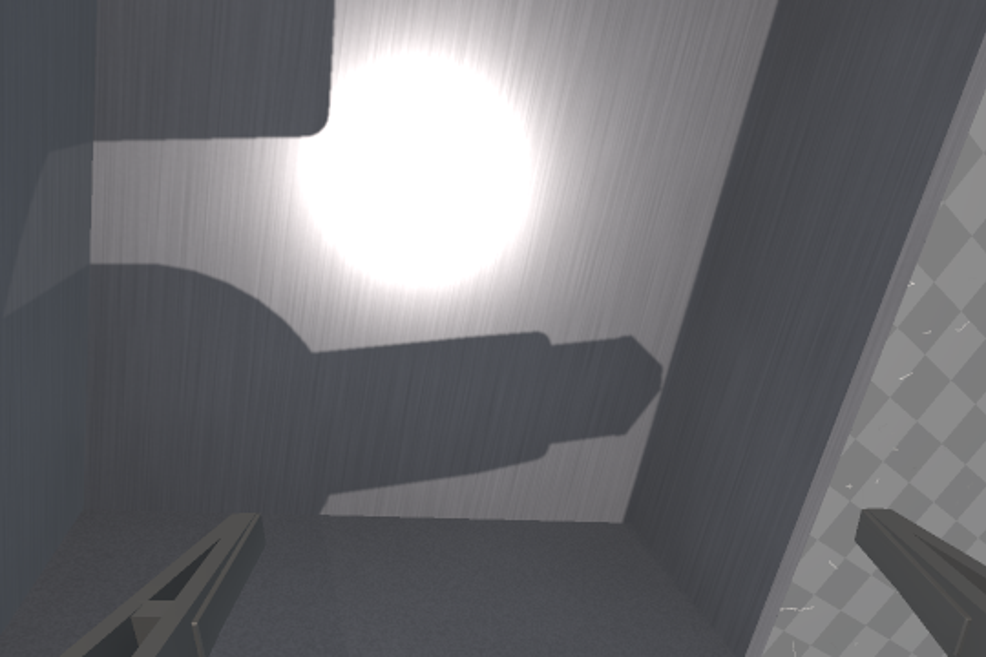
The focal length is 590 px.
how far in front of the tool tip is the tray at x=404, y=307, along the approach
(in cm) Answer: 4.1 cm
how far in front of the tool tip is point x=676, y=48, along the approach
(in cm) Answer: 5.7 cm
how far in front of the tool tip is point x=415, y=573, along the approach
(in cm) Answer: 2.1 cm
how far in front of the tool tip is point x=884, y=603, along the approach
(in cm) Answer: 8.1 cm
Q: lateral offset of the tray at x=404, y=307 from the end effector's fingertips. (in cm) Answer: 2.8 cm to the left
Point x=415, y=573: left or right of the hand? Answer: left
